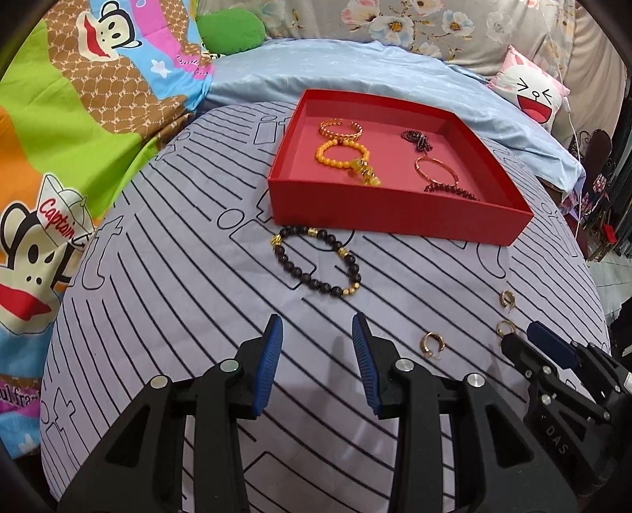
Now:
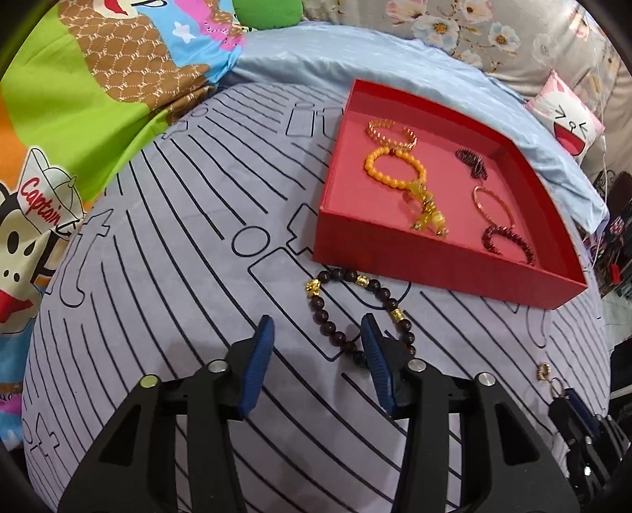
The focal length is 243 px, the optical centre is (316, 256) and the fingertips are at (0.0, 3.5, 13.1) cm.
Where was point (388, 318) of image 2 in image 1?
[336, 256]
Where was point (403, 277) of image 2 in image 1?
[348, 227]
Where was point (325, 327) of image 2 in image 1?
[286, 266]
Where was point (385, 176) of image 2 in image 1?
[332, 161]
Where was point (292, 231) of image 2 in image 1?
[260, 208]
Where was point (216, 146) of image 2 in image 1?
[200, 159]
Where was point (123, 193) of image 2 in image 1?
[130, 203]
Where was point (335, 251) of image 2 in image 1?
[287, 211]
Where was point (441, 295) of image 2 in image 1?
[382, 237]
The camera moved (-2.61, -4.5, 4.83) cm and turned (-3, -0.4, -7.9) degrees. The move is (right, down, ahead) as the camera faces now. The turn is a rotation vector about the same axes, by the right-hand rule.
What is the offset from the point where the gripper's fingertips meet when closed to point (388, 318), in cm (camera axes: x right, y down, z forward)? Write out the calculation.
In image 1: (336, 256)
Lens distortion: small
With the camera's turn undone = (336, 256) rotated by (3, 0.4, 7.9) degrees = (338, 246)
Shift in y = 246 − 318 = -72 px
Pixels from centre = 246 − 256 = -10 px
Depth = (focal length × move down − pixels from centre × move ahead) / shift = (243 × (-4.5) − (-10) × 4.83) / (-72) = (-1093.5 − (-48.3)) / (-72) = -1045.2 / (-72) = 14.5 cm
Right of the camera ≈ 4.5 cm
Down from the camera ≈ 3.9 cm
From the fingertips = (right, down, depth) − fingertips = (4.5, 3.9, 14.5) − (0.0, 3.5, 13.1) = (4.5, 0.4, 1.4) cm
If I closed now, would that point be between the fingertips? maybe
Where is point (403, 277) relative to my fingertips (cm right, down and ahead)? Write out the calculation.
In image 1: (348, 227)
Lens distortion: small
With the camera's turn undone = (348, 227) rotated by (3, 0.4, 7.9) degrees = (355, 219)
Shift in y = 219 − 277 = -58 px
Pixels from centre = 219 − 256 = -37 px
Depth = (focal length × move down − pixels from centre × move ahead) / shift = (243 × (-4.5) − (-37) × 4.83) / (-58) = (-1093.5 − (-178.71)) / (-58) = -914.79 / (-58) = 15.8 cm
Right of the camera ≈ 5.9 cm
Down from the camera ≈ 1.4 cm
From the fingertips = (right, down, depth) − fingertips = (5.9, 1.4, 15.8) − (0.0, 3.5, 13.1) = (5.9, -2.1, 2.7) cm
If I closed now, would that point be between the fingertips? no
